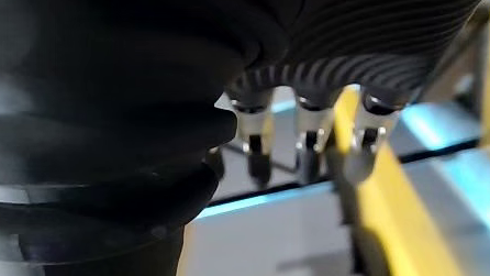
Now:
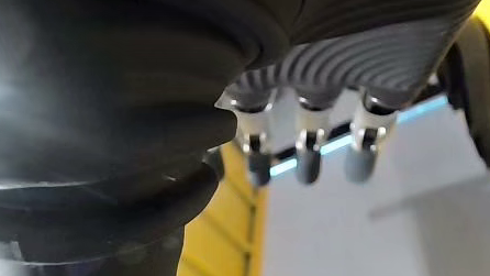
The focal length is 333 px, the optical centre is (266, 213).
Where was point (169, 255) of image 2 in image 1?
on the gripper
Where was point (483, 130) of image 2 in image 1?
[351, 220]
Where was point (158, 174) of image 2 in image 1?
on the gripper
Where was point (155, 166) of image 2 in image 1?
on the gripper
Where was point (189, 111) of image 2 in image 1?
on the gripper
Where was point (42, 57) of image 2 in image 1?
on the gripper
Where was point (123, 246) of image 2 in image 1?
on the gripper
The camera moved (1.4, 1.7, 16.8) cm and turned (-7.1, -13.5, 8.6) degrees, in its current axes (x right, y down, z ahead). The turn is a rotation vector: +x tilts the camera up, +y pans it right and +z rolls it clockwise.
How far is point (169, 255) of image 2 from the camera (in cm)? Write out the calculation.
Same point in image 1: it moves with the camera, so can't triangulate
Depth ~ 7.5 cm
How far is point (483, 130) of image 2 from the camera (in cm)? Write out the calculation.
Same point in image 1: (351, 220)
Lens distortion: small
Corrected for the turn = (351, 220) rotated by (7.1, 13.5, -8.6) degrees = (439, 157)
Parallax in x = 439 - 483 = -44 px
Pixels from centre = 439 - 266 = 173 px
Depth = (focal length * move right - pixels from centre * move ahead) / parallax = (333 * 1.4 - 173 * 16.8) / (-44) = (466.2 - 2906.4) / (-44) = -2440.2 / (-44) = 55.5 cm
